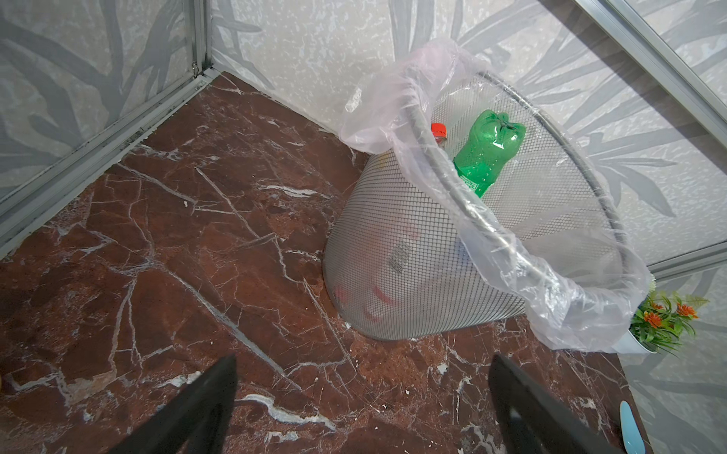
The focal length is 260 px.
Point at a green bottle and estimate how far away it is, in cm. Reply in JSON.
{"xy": [490, 147], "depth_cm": 30.9}
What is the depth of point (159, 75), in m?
0.460
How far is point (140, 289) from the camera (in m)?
0.289
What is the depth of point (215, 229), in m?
0.357
